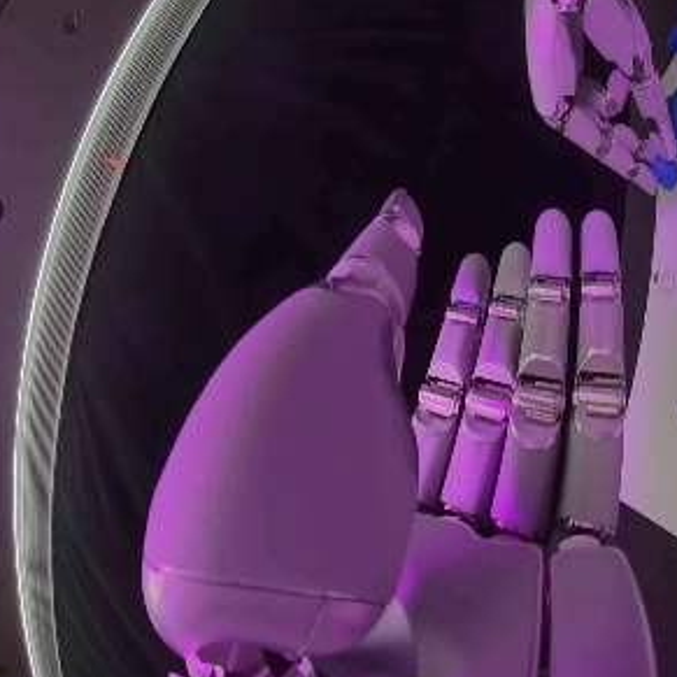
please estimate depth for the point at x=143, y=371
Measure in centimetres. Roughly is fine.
Approximately 74 cm.
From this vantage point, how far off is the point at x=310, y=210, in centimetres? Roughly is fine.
Approximately 61 cm.
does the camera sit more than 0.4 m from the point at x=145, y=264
Yep.
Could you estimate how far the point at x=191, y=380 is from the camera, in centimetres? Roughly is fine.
Approximately 67 cm.
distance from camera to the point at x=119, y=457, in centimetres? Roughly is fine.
Approximately 74 cm.
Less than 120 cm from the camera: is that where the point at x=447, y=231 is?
Yep.
